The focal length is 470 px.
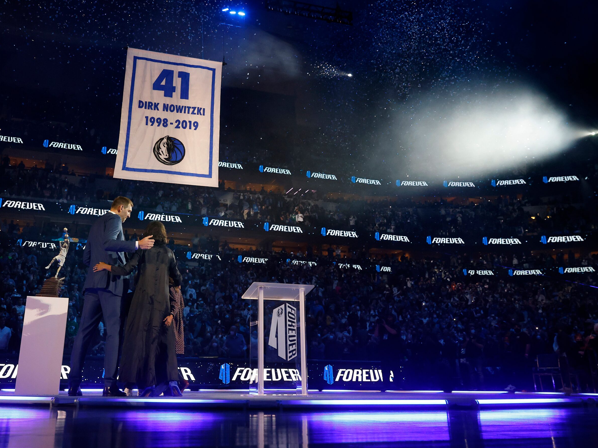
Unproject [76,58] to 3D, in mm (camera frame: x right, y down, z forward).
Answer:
(-7905, -5887, 16381)

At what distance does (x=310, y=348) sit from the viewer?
852cm

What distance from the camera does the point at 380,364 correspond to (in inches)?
317

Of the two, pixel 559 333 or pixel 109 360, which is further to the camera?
pixel 559 333

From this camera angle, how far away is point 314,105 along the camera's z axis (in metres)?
21.7

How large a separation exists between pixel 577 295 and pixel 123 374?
21807mm

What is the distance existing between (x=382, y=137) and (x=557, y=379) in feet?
56.9

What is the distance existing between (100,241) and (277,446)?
2857 millimetres

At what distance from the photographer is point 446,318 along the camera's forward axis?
15.6 metres

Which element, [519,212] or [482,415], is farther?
[519,212]

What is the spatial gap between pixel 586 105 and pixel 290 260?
1431 cm

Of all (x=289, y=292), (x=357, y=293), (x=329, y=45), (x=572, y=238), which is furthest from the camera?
(x=572, y=238)

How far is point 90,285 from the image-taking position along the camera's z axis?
3.85m

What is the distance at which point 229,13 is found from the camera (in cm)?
1120

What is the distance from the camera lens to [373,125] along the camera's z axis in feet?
72.3

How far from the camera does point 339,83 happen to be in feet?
56.2

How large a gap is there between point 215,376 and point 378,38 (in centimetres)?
988

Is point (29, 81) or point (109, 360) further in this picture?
point (29, 81)

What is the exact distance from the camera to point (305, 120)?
25.6 metres

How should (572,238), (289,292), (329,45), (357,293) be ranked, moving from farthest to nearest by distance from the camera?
(572,238)
(357,293)
(329,45)
(289,292)

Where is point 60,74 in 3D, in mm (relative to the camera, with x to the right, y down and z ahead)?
(-9439, -5923, 18303)

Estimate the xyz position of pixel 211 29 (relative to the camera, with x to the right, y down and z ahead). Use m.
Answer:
(-2.15, -4.80, 11.48)

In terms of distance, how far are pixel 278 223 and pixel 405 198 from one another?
8587 millimetres
